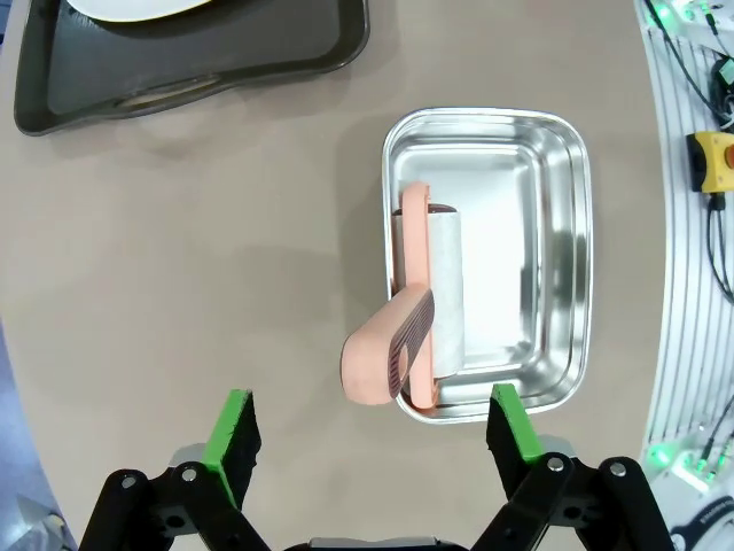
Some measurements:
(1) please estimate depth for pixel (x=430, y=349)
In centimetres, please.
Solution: 24 cm
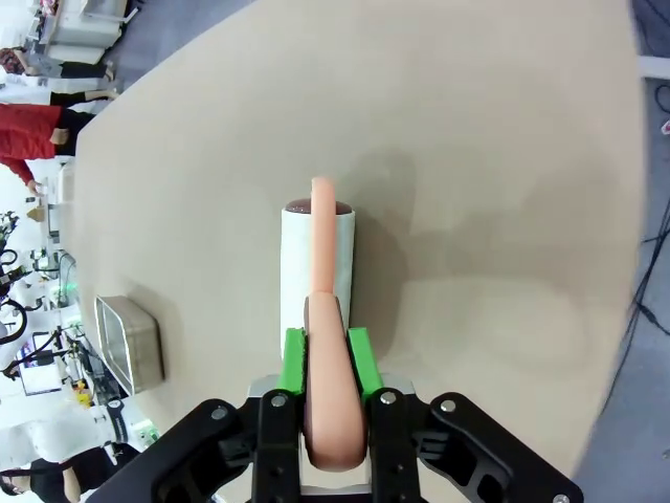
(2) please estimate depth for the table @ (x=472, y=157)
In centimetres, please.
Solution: 20 cm
